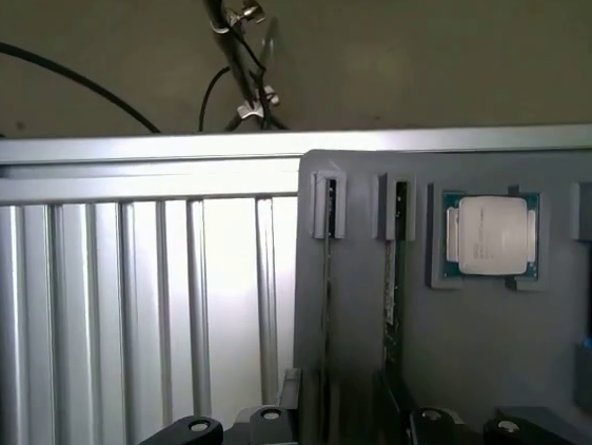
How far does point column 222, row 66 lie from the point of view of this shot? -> 109.0cm or so.
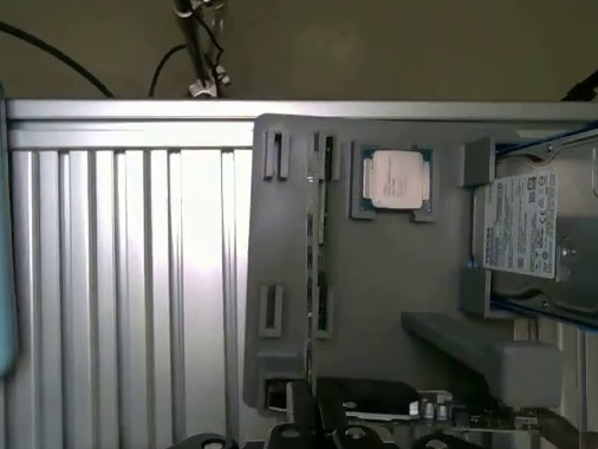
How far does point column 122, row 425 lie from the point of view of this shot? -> 33.4cm or so.
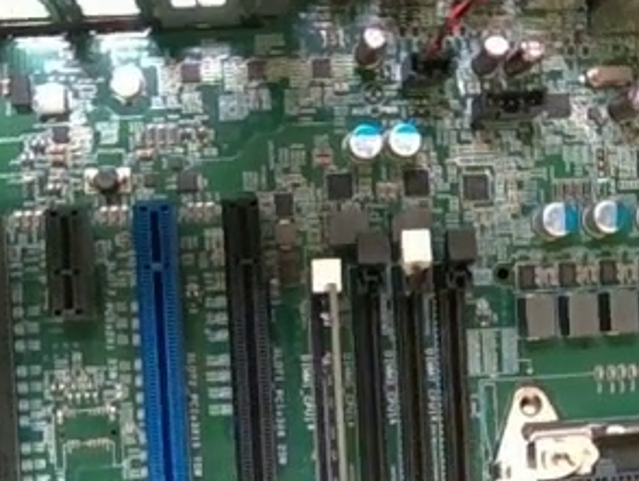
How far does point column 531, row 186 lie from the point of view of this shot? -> 21.4cm or so.
